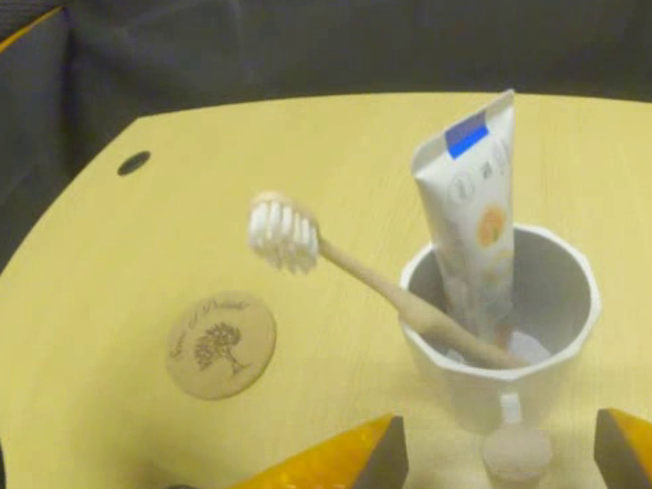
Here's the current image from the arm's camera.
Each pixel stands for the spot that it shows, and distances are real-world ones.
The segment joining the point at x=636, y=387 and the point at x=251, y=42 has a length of 86.2 centimeters.
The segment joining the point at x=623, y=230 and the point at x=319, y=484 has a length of 35.6 centimeters.
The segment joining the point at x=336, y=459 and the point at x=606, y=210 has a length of 36.0 centimeters.
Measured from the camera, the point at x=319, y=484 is 10.6 centimeters away.
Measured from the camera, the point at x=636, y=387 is 21.4 centimeters away.
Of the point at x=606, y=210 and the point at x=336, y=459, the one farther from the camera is the point at x=606, y=210.
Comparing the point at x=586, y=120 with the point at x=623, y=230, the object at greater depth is the point at x=586, y=120.
